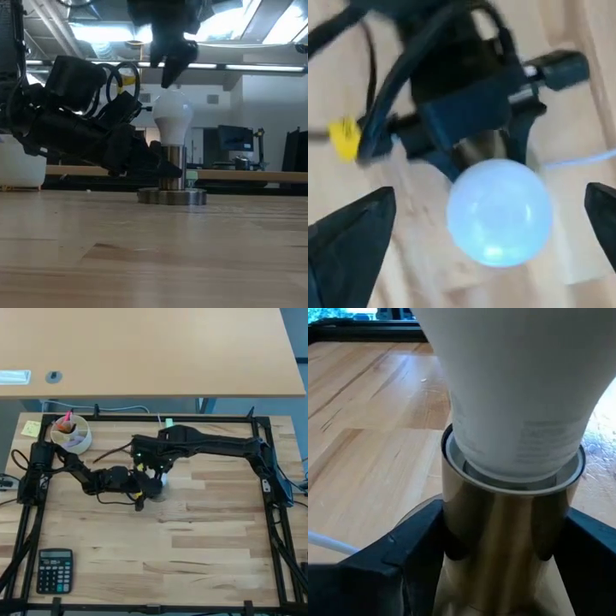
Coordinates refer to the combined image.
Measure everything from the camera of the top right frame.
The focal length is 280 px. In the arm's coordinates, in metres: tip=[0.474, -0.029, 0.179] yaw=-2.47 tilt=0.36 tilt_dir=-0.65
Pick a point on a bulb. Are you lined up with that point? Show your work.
Bulb: pixel (499, 215)
Going straight down, the gripper lands at: (492, 184)
Gap right in the image ≈ 0.005 m
Gap up in the image ≈ -0.018 m
Image right, in the arm's axes = (cos(yaw), sin(yaw)) = (cos(-2.47), sin(-2.47)) = (-0.783, -0.622)
Image up, in the arm's axes = (-sin(yaw), cos(yaw)) = (0.622, -0.783)
Move = gap right × image right + gap up × image up = 0.005 × (-0.783, -0.622) + (-0.018) × (0.622, -0.783) = (-0.015, 0.011) m
Goal = tip + move = (0.474, -0.029) + (-0.015, 0.011) = (0.459, -0.018) m
Length of the move = √((-0.015)² + 0.011²) = 0.019 m
Lined up (within 0.02 m)? 0.019 < 0.02, so yes
